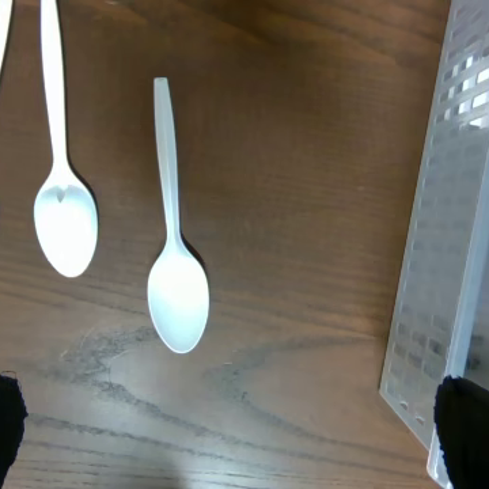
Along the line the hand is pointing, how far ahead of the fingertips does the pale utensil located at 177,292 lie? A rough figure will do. 17 cm.
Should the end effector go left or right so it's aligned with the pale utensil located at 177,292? Left.
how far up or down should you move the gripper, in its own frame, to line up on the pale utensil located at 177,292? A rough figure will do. Down 8 cm.
